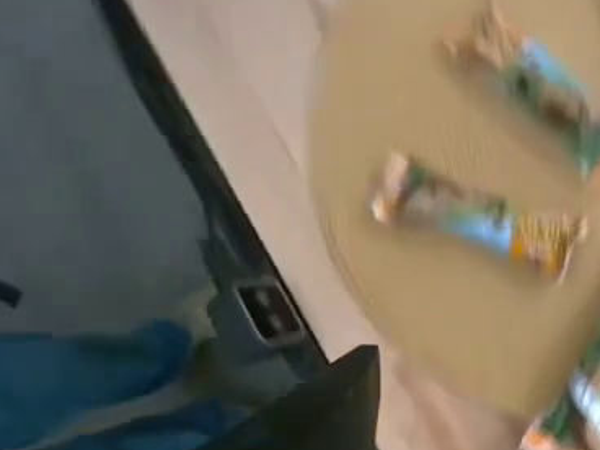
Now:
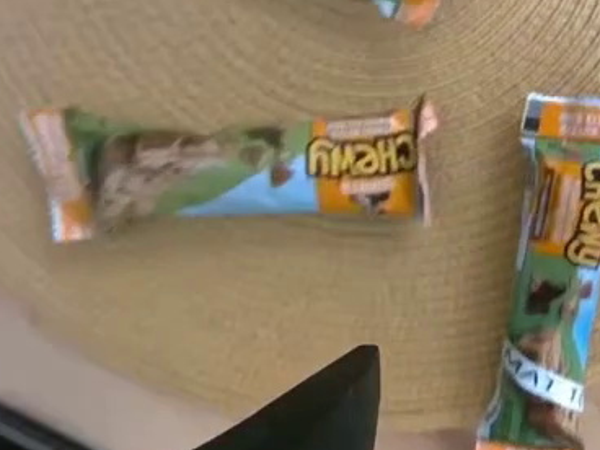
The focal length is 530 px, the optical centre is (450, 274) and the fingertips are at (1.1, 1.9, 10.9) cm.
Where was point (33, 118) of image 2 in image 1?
[397, 155]
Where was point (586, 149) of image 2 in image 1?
out of view
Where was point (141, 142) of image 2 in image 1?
[438, 184]
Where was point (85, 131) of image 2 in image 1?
[416, 170]
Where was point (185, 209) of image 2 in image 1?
[443, 224]
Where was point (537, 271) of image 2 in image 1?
out of view
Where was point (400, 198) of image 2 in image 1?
[550, 266]
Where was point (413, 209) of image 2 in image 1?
[555, 274]
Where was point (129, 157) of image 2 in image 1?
[430, 189]
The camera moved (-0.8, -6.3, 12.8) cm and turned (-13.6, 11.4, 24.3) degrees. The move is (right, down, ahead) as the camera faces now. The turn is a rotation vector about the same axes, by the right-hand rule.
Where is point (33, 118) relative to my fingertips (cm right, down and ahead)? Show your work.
In image 1: (397, 155)
Lens distortion: small
Corrected for the turn = (397, 155) rotated by (13.6, -11.4, -24.3) degrees = (200, 68)
Disparity in x = 200 - 33 = 167 px
Pixels from centre = 200 - 450 = -250 px
Depth = (focal length * move right - pixels from centre * move ahead) / disparity = (530 * (-0.8) - (-250) * 12.8) / 167 = (-424 - (-3200)) / 167 = 2776 / 167 = 16.6 cm
Right of the camera: about -13.3 cm
Down from the camera: about -5.0 cm
From the fingertips = (right, down, depth) - fingertips = (-13.3, -5.0, 16.6) - (1.1, 1.9, 10.9) = (-14.4, -6.9, 5.7) cm
Between the fingers? no
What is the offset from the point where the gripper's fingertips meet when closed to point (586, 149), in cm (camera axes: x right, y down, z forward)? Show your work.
In image 1: out of view, so can't triangulate
Depth by eye: about 16.6 cm
Right of the camera = (x - centre x) * depth / focal length = (586 - 450) * 16.6 / 530 = 4.3 cm
Down from the camera = (y - centre y) * depth / focal length = (149 - 274) * 16.6 / 530 = -3.9 cm
From the fingertips = (right, down, depth) - fingertips = (4.3, -3.9, 16.6) - (1.1, 1.9, 10.9) = (3.2, -5.8, 5.7) cm
Between the fingers? no
